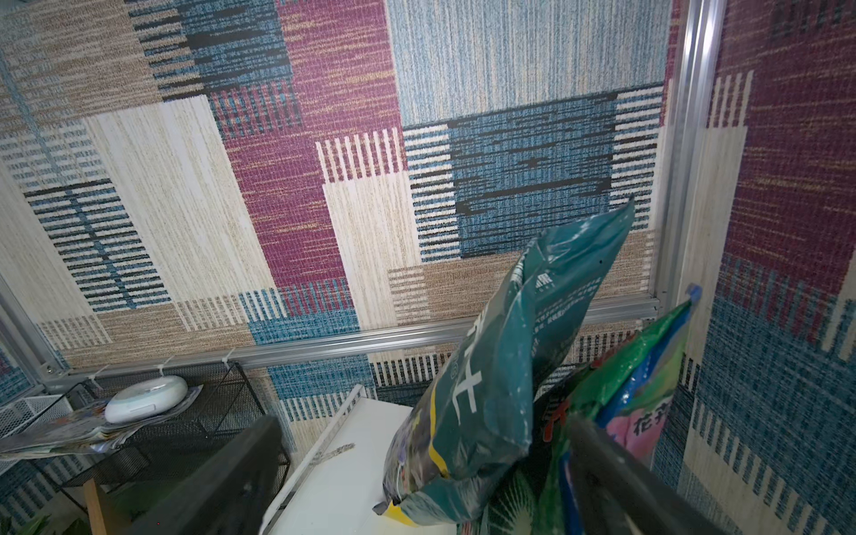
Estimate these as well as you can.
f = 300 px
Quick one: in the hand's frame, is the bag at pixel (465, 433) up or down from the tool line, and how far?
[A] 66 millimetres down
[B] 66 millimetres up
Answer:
A
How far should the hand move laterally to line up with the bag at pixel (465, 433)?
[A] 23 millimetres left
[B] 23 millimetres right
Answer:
B
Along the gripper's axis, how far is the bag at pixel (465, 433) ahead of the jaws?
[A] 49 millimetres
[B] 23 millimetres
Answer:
A
